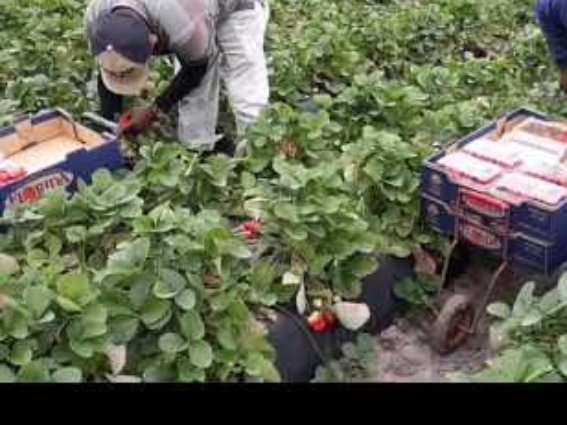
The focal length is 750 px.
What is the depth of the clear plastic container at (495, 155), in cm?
308.2
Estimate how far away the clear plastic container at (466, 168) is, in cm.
292.4
